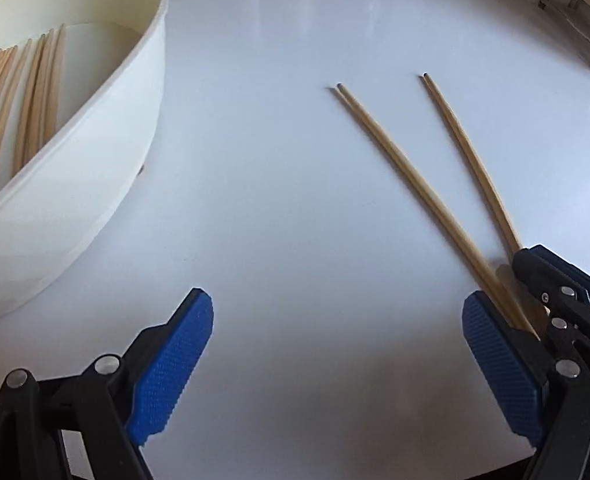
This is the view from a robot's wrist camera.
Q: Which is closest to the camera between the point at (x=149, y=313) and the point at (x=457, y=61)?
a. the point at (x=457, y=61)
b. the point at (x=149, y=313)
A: b
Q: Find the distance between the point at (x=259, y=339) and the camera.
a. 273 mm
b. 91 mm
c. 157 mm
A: c
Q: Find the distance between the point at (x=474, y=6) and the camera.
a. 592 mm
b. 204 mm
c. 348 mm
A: c
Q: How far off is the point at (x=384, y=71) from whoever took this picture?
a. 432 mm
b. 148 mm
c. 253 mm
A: c
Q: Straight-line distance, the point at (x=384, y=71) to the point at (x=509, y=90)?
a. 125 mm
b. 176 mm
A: a
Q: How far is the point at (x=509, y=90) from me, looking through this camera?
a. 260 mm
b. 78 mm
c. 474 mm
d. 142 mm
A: a
